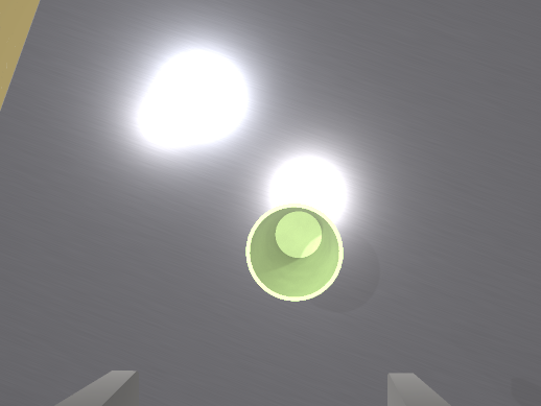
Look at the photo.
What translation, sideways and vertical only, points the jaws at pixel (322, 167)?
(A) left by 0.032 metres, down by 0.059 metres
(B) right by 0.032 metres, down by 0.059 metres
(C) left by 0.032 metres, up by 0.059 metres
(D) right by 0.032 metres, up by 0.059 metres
(D) right by 0.032 metres, up by 0.059 metres
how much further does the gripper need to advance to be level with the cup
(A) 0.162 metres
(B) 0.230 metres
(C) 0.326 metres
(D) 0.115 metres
(C) 0.326 metres
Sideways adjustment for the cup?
Right by 0.005 metres.
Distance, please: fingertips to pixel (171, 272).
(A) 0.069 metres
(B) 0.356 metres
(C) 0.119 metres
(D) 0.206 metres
(B) 0.356 metres
